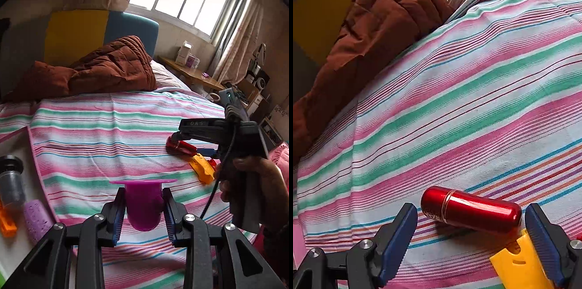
How far does the camera sit from the spot at pixel (501, 120)?
A. 0.151 meters
B. 0.320 meters
=> A.
Give me the depth of the red metal capsule located at (471, 213).
A. 0.079 meters
B. 0.113 meters
=> B.
What distance separates the spot at pixel (413, 151) from the camera?
A. 1.810 meters
B. 0.185 meters
C. 0.396 meters
D. 0.846 meters
=> B.
dist the red metal capsule located at (471, 213) to the spot at pixel (356, 83)?
A. 0.265 meters
B. 0.544 meters
=> A.
Could you work out the distance between the spot at pixel (403, 117) and the spot at pixel (501, 120)?
A. 0.108 meters
B. 0.160 meters
C. 0.238 meters
D. 0.353 meters
=> A.
What is the distance between the spot at pixel (413, 151) and the spot at pixel (544, 79), measured point to point?
A. 0.140 meters
B. 0.247 meters
=> A.
Estimate depth: the spot at pixel (544, 79).
A. 0.143 meters
B. 0.082 meters
=> A.
